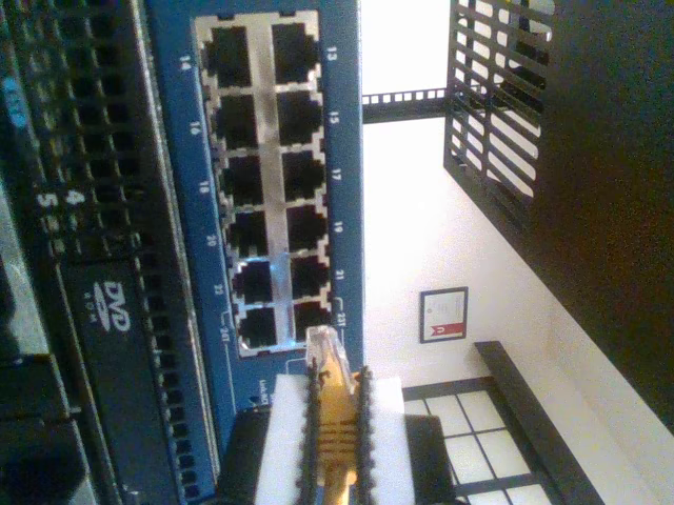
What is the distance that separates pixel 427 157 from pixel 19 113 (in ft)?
12.194

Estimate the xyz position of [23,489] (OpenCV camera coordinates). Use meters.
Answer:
(-0.080, 0.060, 0.162)

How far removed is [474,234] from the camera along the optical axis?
4.066 meters

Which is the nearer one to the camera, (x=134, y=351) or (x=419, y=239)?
(x=134, y=351)

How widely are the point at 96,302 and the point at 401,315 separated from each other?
13.689 ft

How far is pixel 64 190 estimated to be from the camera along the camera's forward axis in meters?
0.131

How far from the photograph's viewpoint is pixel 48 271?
13.9cm

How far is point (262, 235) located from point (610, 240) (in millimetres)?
237

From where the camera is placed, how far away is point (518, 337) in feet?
15.039

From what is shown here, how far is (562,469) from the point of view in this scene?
12.040ft

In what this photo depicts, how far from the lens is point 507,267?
424.5 cm

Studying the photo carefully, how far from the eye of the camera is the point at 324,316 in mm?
172

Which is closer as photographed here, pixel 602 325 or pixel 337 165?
pixel 337 165

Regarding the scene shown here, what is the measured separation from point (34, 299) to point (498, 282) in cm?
430.4

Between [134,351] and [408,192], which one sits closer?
[134,351]

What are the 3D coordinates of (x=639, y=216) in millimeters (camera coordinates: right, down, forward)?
(140, -16, 306)

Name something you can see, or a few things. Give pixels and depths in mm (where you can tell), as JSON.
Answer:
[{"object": "clear plug", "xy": [325, 345]}, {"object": "blue switch", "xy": [343, 157], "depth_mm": 151}, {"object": "cable", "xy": [334, 421]}]

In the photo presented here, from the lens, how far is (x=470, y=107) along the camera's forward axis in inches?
21.15
